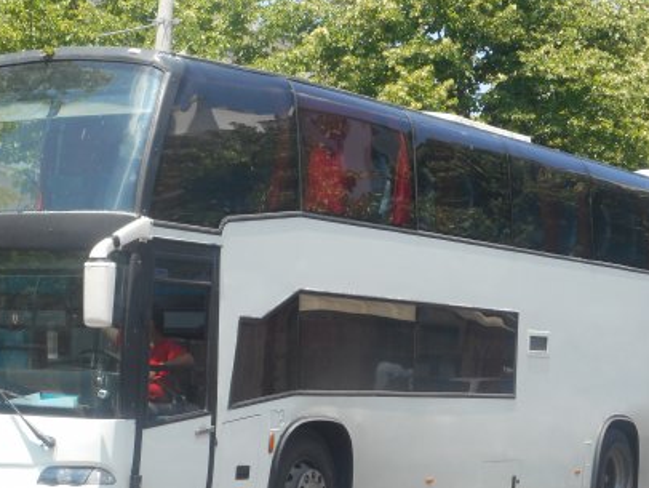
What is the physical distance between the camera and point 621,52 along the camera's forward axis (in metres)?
33.0

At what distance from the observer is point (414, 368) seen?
15.4 m

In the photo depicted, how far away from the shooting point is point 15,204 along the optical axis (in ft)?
39.8

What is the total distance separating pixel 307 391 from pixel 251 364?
0.89m

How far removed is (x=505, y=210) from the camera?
16.9m

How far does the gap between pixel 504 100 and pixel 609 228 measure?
12410 millimetres

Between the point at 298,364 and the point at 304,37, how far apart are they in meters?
20.6

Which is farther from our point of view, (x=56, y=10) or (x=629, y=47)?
(x=629, y=47)

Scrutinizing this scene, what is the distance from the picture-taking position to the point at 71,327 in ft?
38.6

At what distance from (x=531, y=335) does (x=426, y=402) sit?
222cm

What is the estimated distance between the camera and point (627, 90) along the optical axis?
31.1 meters

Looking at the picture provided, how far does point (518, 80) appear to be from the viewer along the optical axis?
31.5 meters

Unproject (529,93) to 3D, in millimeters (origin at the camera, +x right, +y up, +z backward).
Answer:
(3848, 2815, -31468)

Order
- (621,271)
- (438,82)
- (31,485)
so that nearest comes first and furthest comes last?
(31,485) < (621,271) < (438,82)

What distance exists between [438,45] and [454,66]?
0.61 m

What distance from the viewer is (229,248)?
42.3ft

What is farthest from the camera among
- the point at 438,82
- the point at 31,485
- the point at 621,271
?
the point at 438,82

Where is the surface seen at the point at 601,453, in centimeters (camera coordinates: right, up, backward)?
(312, -236, -1881)

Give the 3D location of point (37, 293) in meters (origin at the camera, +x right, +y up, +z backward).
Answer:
(-2.07, -0.36, -11.93)

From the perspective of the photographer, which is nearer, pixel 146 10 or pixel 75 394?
pixel 75 394

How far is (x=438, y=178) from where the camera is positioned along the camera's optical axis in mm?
15754

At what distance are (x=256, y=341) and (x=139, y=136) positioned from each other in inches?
82.1

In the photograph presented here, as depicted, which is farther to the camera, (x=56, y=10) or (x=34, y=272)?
(x=56, y=10)
